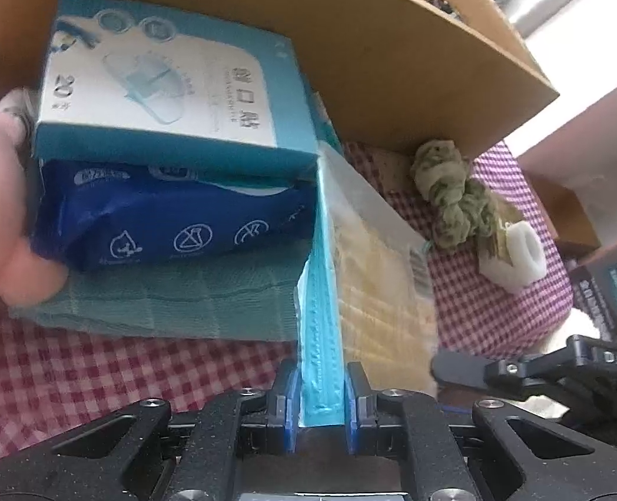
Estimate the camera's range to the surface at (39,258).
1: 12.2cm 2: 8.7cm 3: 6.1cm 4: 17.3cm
1: 12.2cm
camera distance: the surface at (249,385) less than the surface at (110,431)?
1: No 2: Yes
1: No
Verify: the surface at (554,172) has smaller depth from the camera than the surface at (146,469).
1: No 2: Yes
1: No
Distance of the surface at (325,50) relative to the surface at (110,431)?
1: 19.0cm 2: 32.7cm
1: 19.0cm
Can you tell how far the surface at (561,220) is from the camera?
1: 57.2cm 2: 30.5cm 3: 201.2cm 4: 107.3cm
4: 107.3cm
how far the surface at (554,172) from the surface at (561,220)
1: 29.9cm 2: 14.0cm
2: 14.0cm
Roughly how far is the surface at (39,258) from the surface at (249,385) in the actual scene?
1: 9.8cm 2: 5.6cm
1: 9.8cm
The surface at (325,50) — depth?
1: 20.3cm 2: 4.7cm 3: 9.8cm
1: 20.3cm
